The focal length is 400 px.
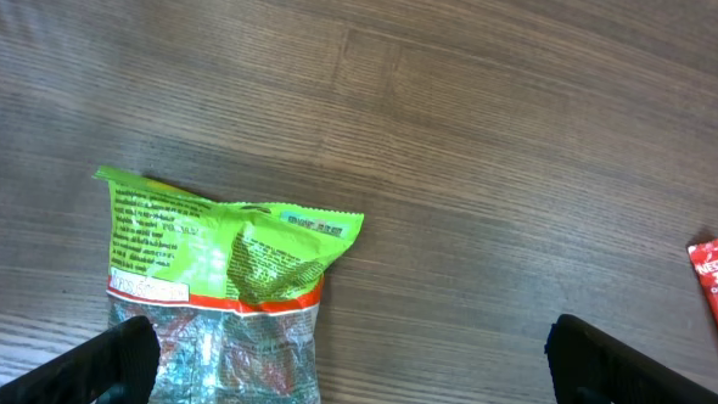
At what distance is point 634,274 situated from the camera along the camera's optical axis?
31.1cm

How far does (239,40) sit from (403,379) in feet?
0.830

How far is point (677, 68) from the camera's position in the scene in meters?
0.310

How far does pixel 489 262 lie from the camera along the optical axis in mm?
287

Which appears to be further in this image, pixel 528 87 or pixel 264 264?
pixel 528 87

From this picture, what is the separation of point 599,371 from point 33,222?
28.6 cm

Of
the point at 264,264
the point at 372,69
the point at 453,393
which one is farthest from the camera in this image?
the point at 453,393

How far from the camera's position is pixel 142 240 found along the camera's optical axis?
0.694ft

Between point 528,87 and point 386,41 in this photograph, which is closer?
point 386,41

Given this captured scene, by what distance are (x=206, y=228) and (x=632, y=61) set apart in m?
0.329

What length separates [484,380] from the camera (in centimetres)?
29.0

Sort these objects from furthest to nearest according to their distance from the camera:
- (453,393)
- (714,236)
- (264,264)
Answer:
(714,236) → (453,393) → (264,264)

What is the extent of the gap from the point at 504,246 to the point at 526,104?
105 millimetres

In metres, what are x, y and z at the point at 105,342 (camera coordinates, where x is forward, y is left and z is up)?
(0.077, 0.050, -0.028)

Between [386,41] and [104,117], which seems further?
[386,41]

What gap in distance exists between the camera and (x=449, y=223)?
28.0cm

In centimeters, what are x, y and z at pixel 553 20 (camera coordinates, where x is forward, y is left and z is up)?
(28.8, -14.2, 13.4)

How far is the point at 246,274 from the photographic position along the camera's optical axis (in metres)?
0.223

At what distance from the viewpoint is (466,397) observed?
0.946 feet

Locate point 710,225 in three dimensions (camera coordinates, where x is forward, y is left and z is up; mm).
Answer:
(322, -287, -19)

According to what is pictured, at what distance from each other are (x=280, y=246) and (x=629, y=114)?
0.281 metres

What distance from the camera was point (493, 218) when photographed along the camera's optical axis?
0.286m

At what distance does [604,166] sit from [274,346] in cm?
27.1
